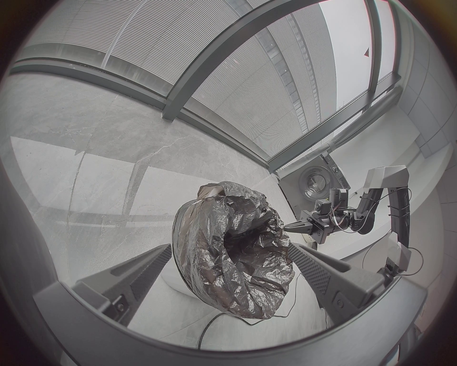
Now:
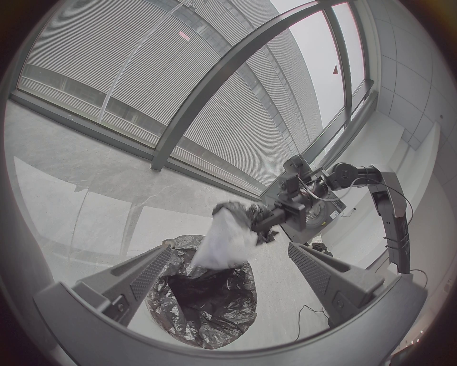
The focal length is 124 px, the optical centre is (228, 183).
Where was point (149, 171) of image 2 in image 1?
[160, 120]
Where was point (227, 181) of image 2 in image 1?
[239, 142]
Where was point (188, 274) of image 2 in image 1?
[235, 227]
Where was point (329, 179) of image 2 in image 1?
moved
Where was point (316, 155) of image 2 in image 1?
[327, 133]
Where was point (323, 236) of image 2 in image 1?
hidden
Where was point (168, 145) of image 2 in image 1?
[185, 91]
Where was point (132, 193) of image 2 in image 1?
[143, 142]
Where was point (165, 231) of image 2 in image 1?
[180, 184]
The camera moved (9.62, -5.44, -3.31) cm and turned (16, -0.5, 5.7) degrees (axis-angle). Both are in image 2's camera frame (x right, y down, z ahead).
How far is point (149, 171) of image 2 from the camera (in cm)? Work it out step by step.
Same point in image 1: (160, 120)
Lens distortion: too large to triangulate
Depth by eye ≈ 65.0 cm
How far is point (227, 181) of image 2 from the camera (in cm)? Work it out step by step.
Same point in image 1: (239, 142)
Lens distortion: small
Without the rotation = (239, 142) rotated by (-16, 0.5, -5.7) degrees = (237, 177)
Disparity in x = 237 - 227 = 10 px
Pixels from centre = 237 - 228 = 9 px
Depth = (focal length * move right - pixels from centre * move ahead) / disparity = (124 * 9.62 - 9 * (-3.31)) / 10 = (1192.88 - (-29.79)) / 10 = 1222.67 / 10 = 122.3 cm
